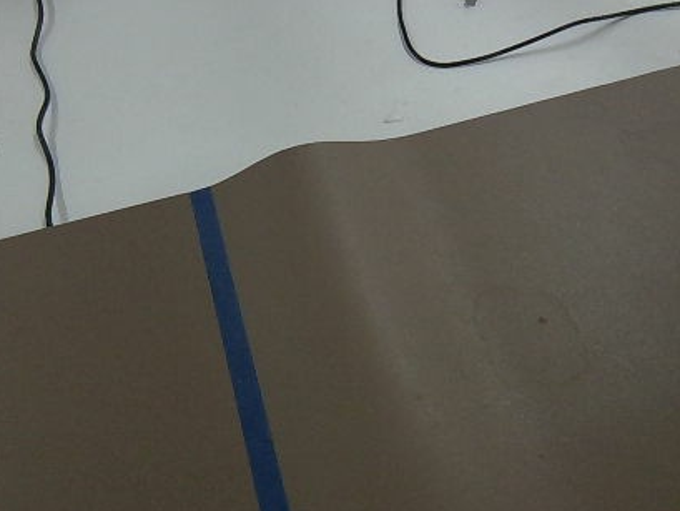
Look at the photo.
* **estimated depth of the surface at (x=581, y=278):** 12.6 inches
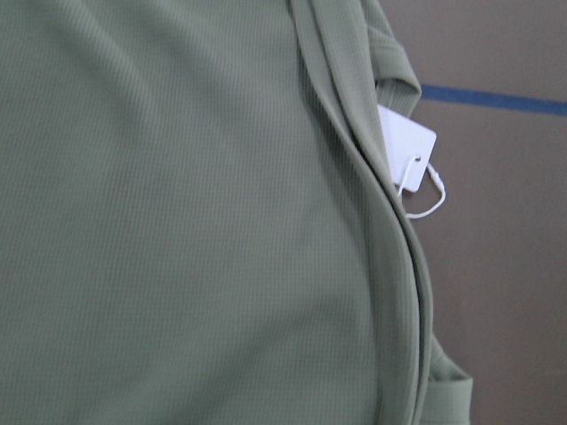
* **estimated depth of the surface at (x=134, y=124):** 8.0 inches
